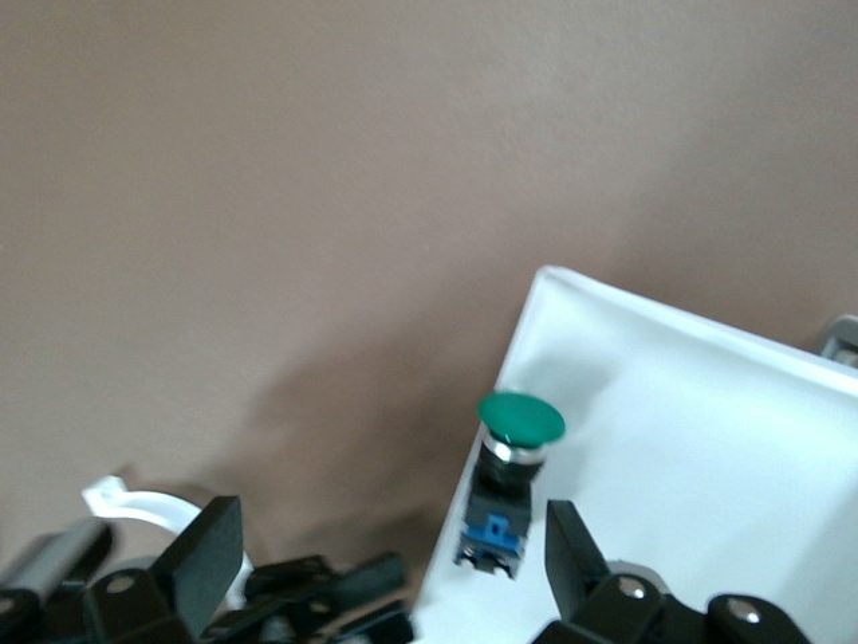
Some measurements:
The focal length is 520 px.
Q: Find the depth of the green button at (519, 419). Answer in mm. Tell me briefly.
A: Roughly 226 mm from the viewpoint.
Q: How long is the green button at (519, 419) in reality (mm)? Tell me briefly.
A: I make the green button at (519, 419) about 37 mm.
